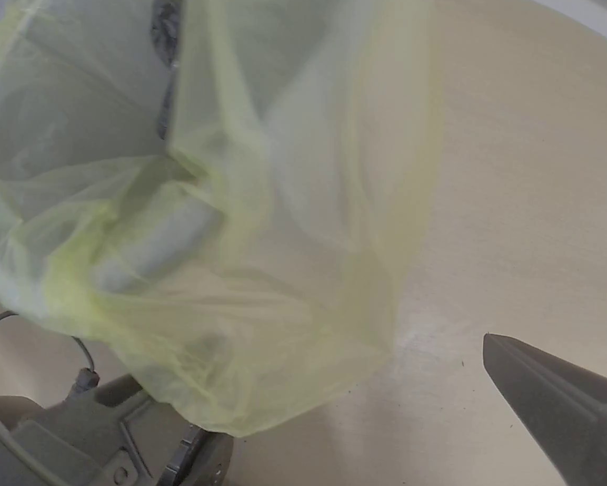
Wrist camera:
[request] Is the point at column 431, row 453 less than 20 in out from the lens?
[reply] Yes
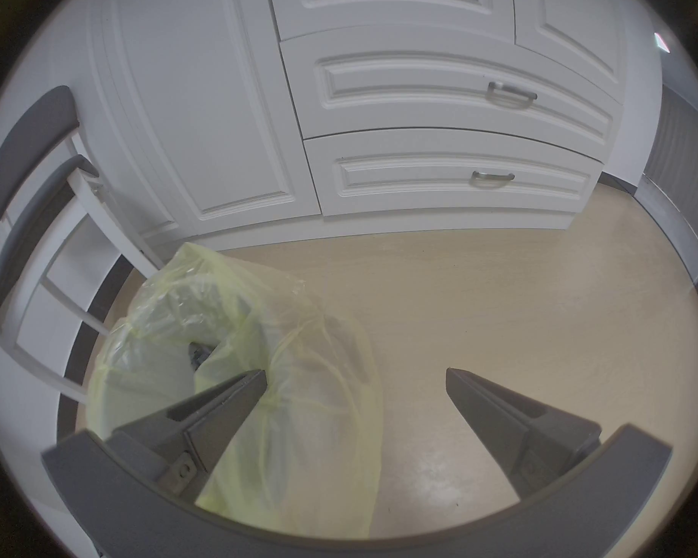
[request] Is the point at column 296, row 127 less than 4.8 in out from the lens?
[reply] No
